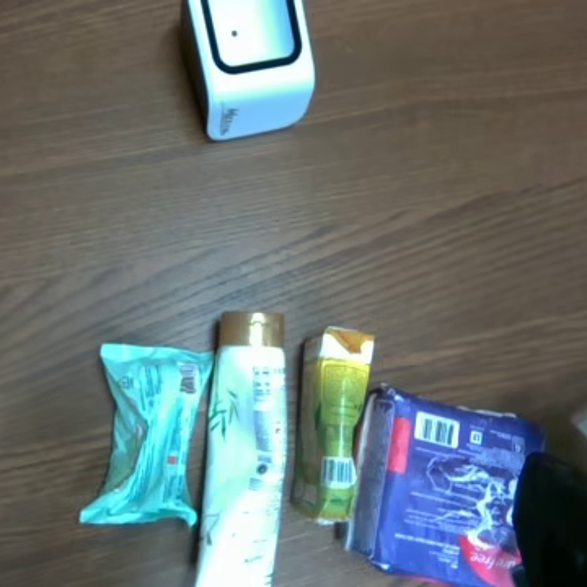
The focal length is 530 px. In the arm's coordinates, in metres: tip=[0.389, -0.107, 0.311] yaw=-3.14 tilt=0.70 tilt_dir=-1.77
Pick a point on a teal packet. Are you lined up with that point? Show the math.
Teal packet: pixel (158, 377)
Where the gripper would land, going straight down: (160, 432)
Gap right in the picture ≈ -0.002 m
Gap up in the picture ≈ 0.039 m
Picture right, in the arm's axes = (cos(yaw), sin(yaw)) = (cos(-3.14), sin(-3.14)) = (-1.000, -0.002)
Picture up, in the arm's axes = (-sin(yaw), cos(yaw)) = (0.002, -1.000)
Move = gap right × picture right + gap up × picture up = -0.002 × (-1.000, -0.002) + 0.039 × (0.002, -1.000) = (0.002, -0.039) m
Target = tip + move = (0.389, -0.107) + (0.002, -0.039) = (0.391, -0.146) m
Length of the move = √(0.002² + (-0.039)²) = 0.039 m
Lined up (within 0.02 m)? 0.039 ≥ 0.02, so no
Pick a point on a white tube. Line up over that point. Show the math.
White tube: pixel (250, 400)
Where the gripper would land, going straight down: (160, 432)
Gap right in the picture ≈ 0.062 m
Gap up in the picture ≈ 0.023 m
Picture right, in the arm's axes = (cos(yaw), sin(yaw)) = (cos(-3.14), sin(-3.14)) = (-1.000, -0.002)
Picture up, in the arm's axes = (-sin(yaw), cos(yaw)) = (0.002, -1.000)
Move = gap right × picture right + gap up × picture up = 0.062 × (-1.000, -0.002) + 0.023 × (0.002, -1.000) = (-0.062, -0.023) m
Target = tip + move = (0.389, -0.107) + (-0.062, -0.023) = (0.327, -0.130) m
Length of the move = √((-0.062)² + (-0.023)²) = 0.066 m
Lined up already (within 0.02 m)? 0.066 ≥ 0.02, so no
